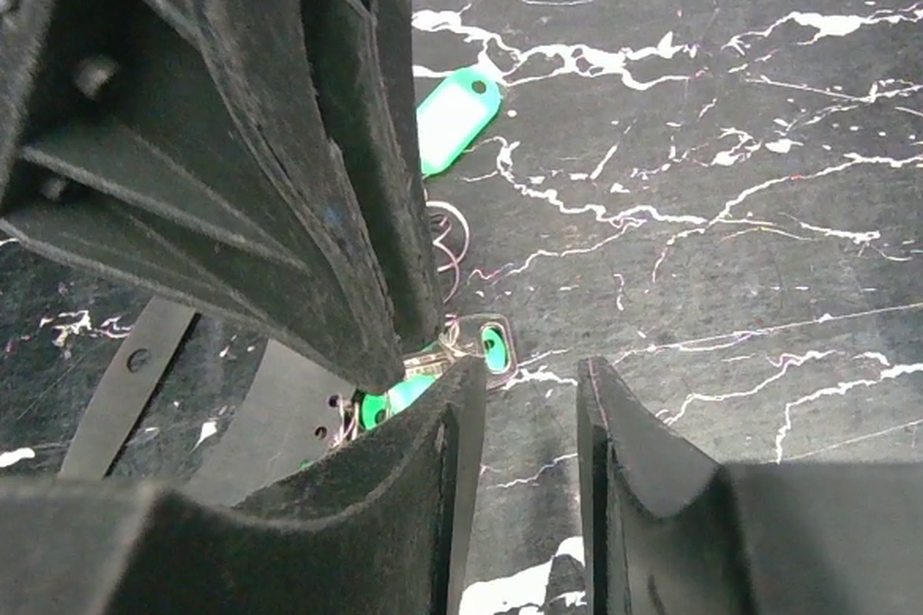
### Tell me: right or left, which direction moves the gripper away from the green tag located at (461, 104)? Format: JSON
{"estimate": "right"}

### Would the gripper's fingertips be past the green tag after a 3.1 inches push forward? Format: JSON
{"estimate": false}

